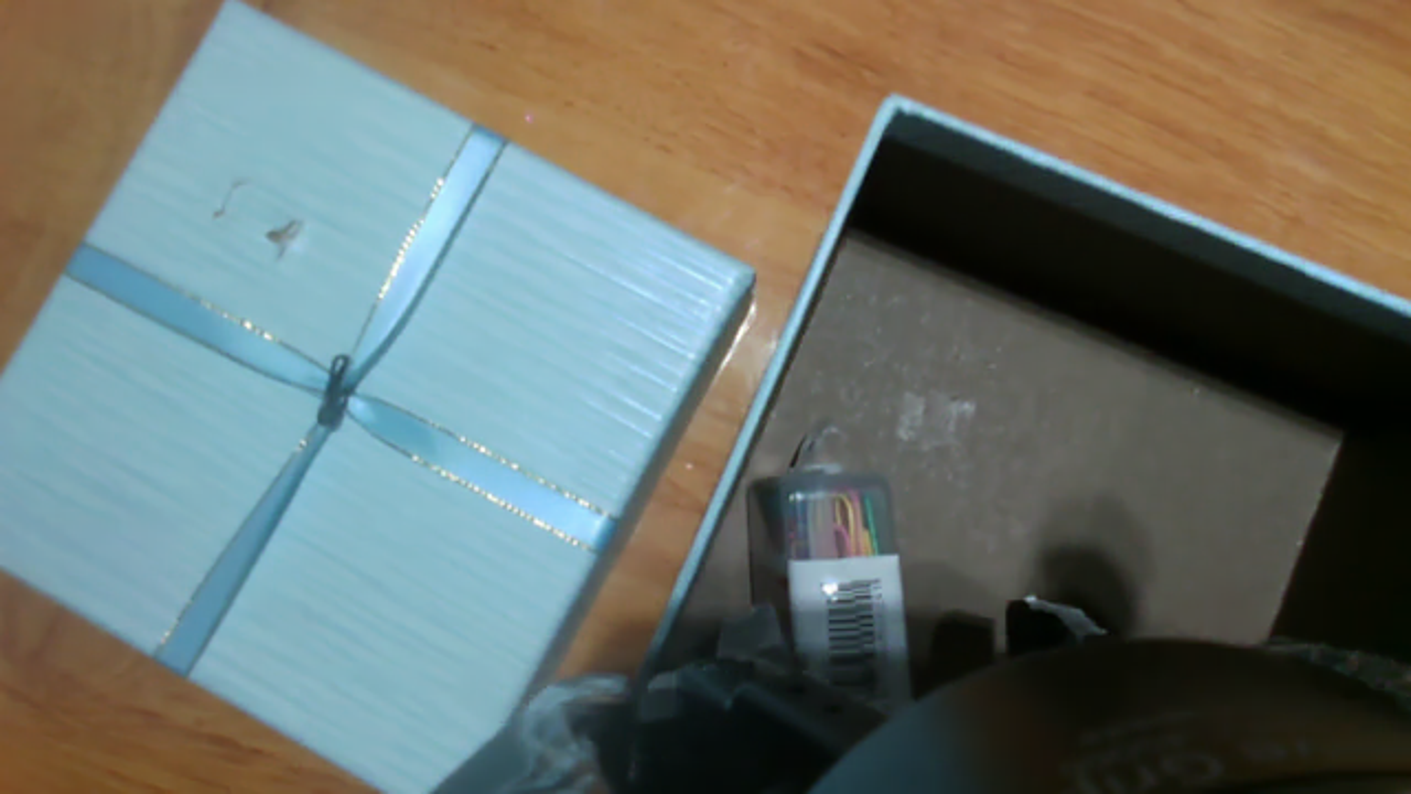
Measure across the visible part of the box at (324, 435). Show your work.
Real span: about 14.6 cm
Edge pixels: (191, 675), (493, 134)
Apparent span = sqrt((493 - 191)^2 + (675 - 134)^2) = 620 px
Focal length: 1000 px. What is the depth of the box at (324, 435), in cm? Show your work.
Distance from the camera = focal length * real span / apparent span = 1000 * 14.6 / 620 = 23.5 cm
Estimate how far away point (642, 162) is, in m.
0.28
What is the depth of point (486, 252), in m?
0.24
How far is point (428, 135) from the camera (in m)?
0.25
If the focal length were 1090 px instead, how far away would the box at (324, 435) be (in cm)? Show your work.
Distance from the camera = focal length * real span / apparent span = 1090 * 14.6 / 620 = 25.7 cm
